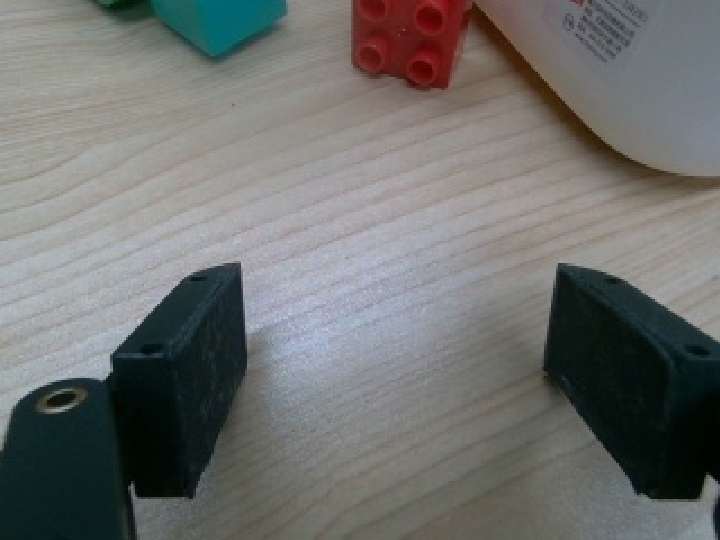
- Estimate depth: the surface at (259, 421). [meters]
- 0.099 m
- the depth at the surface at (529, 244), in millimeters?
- 123 mm
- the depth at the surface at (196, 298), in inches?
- 2.9 in
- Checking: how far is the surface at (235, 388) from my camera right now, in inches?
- 3.4 in
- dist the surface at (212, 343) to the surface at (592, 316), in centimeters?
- 5.9 cm
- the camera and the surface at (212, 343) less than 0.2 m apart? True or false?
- true
